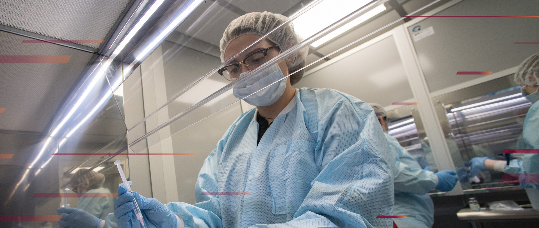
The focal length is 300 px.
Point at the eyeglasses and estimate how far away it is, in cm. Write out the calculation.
Pixel: (248, 62)
Opposite edges: (222, 76), (278, 46)
Size in pixels = √((278 − 222)² + (76 − 46)²) = 64 px
Physical size ≈ 13.4 cm
Depth = focal length × physical size ÷ size in pixels = 300 × 13.4 ÷ 64 = 62.8 cm
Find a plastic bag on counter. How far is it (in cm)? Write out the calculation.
Pixel: (504, 206)
Opposite edges: (488, 205), (523, 208)
Size in pixels = √((523 − 488)² + (208 − 205)²) = 35 px
Physical size ≈ 15.5 cm
Depth = focal length × physical size ÷ size in pixels = 300 × 15.5 ÷ 35 = 132.9 cm
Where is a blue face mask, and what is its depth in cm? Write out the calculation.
Pixel: (260, 84)
Opposite edges: (234, 96), (285, 79)
Size in pixels = √((285 − 234)² + (96 − 79)²) = 54 px
Physical size ≈ 12.2 cm
Depth = focal length × physical size ÷ size in pixels = 300 × 12.2 ÷ 54 = 67.8 cm
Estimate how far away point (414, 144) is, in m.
1.714
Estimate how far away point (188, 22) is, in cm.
63.1
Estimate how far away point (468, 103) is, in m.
1.503
